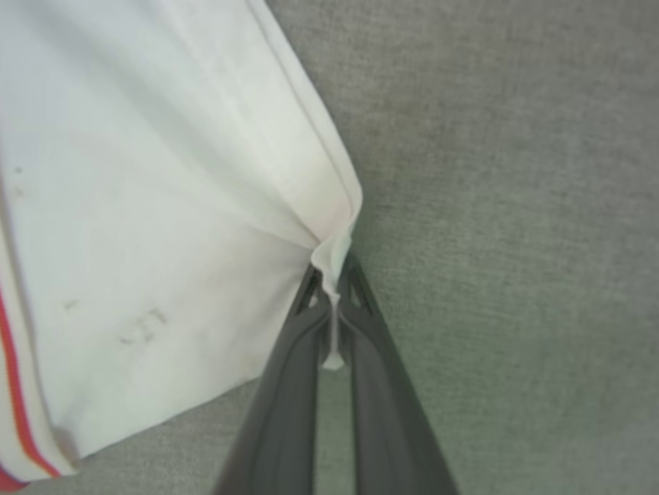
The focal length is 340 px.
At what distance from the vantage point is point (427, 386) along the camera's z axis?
10.6 cm

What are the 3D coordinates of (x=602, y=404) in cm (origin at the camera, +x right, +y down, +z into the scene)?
(9.2, 5.3, 10.9)

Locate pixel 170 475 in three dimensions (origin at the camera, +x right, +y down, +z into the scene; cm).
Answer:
(-5.4, 7.7, 11.2)

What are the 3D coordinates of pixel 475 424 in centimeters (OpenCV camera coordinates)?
(4.9, 5.9, 11.0)

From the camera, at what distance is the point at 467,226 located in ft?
0.31

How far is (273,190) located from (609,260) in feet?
0.33

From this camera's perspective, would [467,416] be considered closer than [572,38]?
No

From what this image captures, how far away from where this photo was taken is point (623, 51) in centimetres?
8.6

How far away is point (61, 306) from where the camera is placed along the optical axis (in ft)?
0.31

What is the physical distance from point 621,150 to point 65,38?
150mm

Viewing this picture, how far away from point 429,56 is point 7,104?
4.29 inches

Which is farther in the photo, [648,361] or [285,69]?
[648,361]

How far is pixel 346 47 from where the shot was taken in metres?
0.08

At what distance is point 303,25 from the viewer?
0.258 ft

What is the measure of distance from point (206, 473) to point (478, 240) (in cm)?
11.4

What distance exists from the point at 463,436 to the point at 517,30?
0.12 meters

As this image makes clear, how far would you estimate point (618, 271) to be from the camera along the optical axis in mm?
99

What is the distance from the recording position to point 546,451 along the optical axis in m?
0.11

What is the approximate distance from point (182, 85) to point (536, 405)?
0.14 meters

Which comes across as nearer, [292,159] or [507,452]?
[292,159]

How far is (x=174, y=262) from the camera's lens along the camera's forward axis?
9.3 centimetres
